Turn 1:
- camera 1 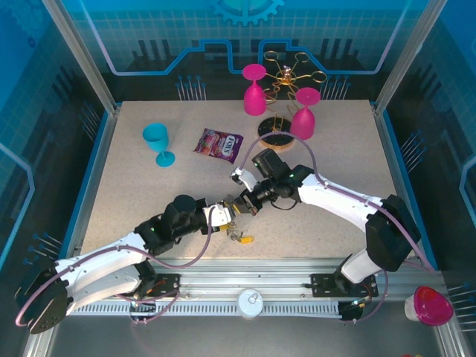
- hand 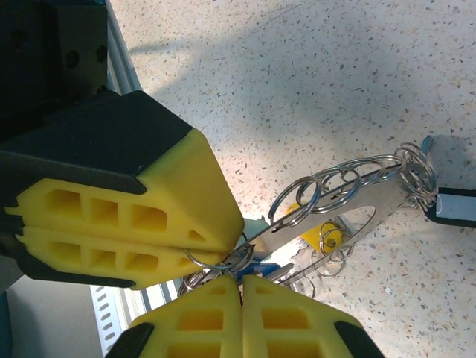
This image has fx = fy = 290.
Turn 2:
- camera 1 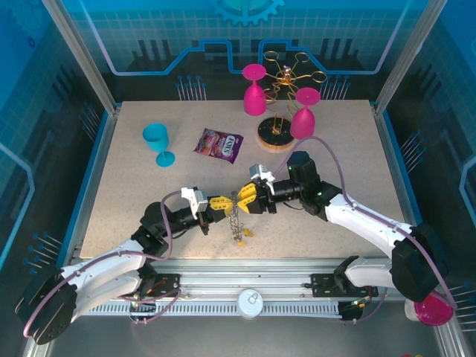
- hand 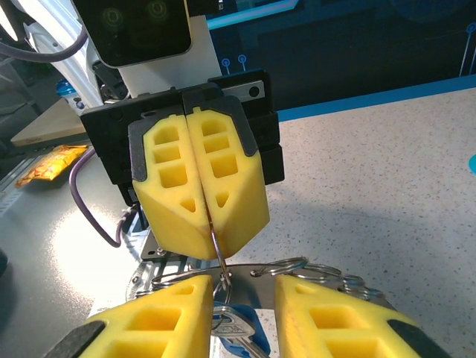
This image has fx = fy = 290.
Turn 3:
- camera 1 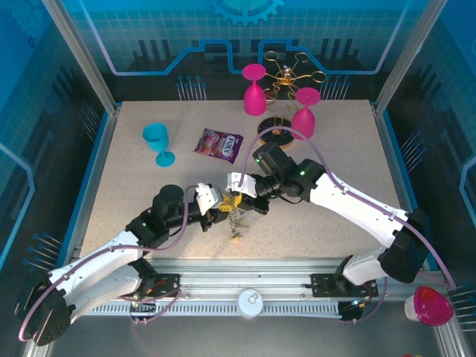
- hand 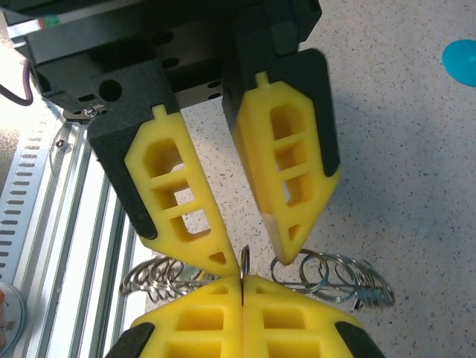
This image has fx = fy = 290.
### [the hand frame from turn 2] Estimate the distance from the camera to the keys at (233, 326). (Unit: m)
0.116 m

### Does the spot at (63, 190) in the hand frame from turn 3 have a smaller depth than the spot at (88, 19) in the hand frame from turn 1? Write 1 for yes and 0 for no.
0

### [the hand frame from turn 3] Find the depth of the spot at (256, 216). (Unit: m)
0.308 m

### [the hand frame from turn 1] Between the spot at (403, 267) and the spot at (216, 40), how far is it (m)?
0.278 m

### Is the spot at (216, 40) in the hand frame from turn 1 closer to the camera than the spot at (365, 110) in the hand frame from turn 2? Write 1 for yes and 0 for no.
1

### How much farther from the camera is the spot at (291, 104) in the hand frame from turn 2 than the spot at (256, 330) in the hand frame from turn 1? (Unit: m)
0.626 m

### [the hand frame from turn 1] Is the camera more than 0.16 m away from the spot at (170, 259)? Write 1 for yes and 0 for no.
0

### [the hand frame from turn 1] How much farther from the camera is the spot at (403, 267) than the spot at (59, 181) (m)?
0.115 m

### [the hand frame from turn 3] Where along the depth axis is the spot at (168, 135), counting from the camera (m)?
0.084 m

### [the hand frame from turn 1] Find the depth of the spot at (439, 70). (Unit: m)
0.199 m

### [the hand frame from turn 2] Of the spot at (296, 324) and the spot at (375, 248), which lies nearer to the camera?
the spot at (296, 324)

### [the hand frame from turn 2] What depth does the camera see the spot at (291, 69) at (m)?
0.633 m

